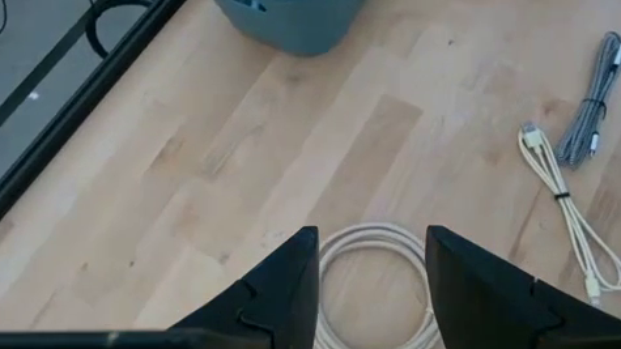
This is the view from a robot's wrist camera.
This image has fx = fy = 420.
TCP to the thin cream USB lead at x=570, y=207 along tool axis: 27.4 cm
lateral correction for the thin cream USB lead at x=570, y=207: right
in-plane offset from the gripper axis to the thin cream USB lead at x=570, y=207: 22.0 cm to the right / 12.0 cm down
